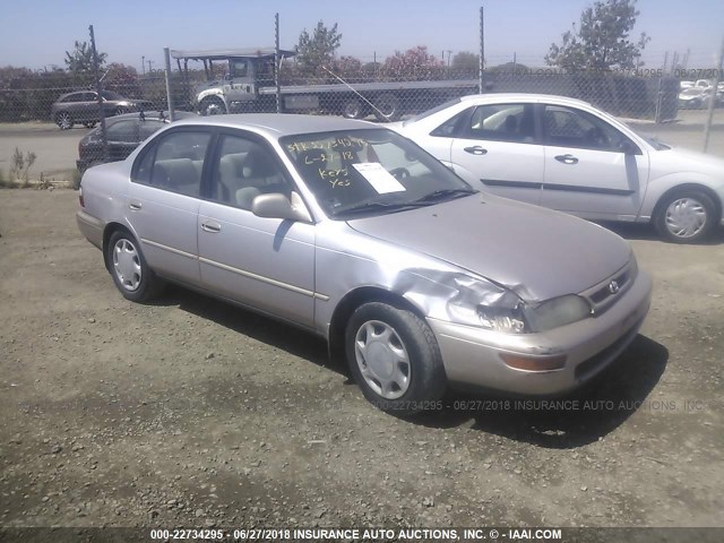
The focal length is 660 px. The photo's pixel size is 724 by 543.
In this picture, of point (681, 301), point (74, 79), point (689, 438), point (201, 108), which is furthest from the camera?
point (74, 79)

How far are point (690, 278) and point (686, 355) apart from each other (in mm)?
1831

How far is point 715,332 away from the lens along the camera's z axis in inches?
185

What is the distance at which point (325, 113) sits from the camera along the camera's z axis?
66.5 feet

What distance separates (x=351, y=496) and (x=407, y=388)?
2.29 feet

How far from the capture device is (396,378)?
3566mm

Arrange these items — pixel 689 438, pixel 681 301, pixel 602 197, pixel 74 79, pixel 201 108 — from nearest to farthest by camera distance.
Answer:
pixel 689 438 → pixel 681 301 → pixel 602 197 → pixel 201 108 → pixel 74 79

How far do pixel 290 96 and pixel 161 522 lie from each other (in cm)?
1823

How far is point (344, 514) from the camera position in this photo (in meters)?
2.90

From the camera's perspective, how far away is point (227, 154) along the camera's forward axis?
4.54 m

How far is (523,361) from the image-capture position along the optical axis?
3.11 metres

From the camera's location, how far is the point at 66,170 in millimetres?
13914

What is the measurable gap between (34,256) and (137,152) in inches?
99.6

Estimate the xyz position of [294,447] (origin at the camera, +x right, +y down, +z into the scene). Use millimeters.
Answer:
(-348, 910, 3404)

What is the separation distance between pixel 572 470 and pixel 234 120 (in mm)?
3242

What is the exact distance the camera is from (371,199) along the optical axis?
4137 mm

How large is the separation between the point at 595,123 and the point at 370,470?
5.22 metres

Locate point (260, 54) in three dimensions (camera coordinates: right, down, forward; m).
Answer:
(-3.05, -6.52, 19.81)

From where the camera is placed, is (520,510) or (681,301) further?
(681,301)

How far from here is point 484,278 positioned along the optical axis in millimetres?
3287

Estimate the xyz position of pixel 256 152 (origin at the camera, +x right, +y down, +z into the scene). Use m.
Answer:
(-0.70, -0.79, 4.38)

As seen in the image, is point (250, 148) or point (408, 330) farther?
point (250, 148)

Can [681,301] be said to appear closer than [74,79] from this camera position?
Yes
